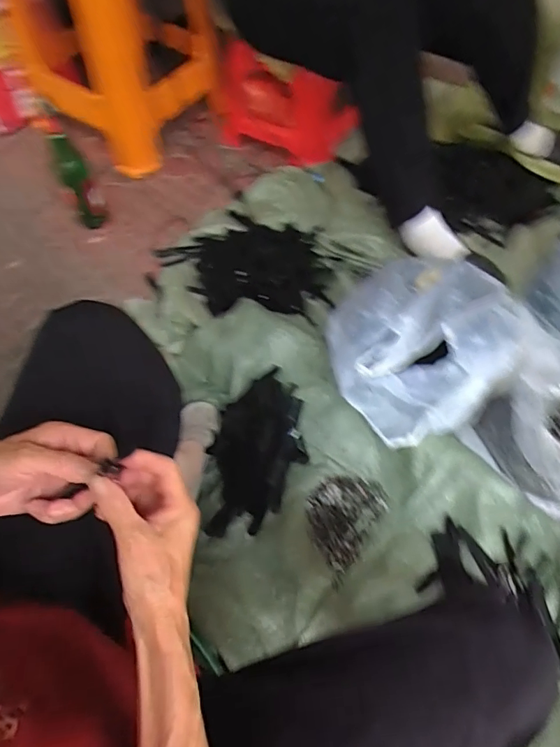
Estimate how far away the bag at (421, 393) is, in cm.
81.5
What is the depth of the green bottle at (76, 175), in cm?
105.6
